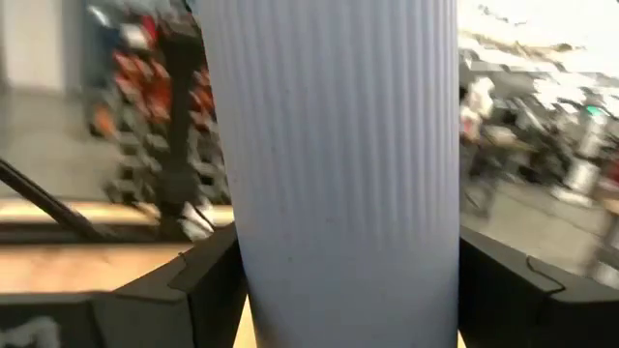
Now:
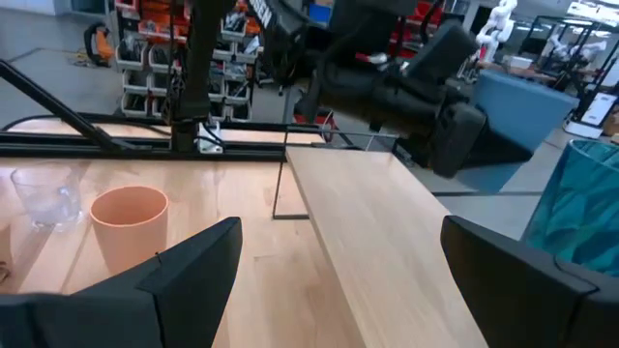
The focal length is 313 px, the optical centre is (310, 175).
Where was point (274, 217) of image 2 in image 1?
hidden
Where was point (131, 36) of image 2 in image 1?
[129, 109]
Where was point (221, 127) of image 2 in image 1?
[212, 204]
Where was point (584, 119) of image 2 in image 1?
[574, 188]
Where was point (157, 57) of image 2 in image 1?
[152, 128]
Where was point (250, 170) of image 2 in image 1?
hidden
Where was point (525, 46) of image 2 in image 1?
[505, 120]
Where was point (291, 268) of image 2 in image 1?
out of view
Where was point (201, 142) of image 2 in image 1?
[186, 223]
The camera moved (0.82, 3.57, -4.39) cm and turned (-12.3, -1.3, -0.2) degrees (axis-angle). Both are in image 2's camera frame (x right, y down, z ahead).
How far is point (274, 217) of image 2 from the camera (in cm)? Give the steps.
In image 1: hidden, so can't triangulate
Depth ≈ 57.7 cm
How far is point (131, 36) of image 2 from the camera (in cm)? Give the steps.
In image 1: (129, 109)
Lens distortion: small
Without the rotation = (129, 109) rotated by (12.3, 1.3, 0.2) degrees = (126, 35)
Parallax in x = 126 − 131 = -5 px, too small to triangulate
Depth ≈ 197.0 cm
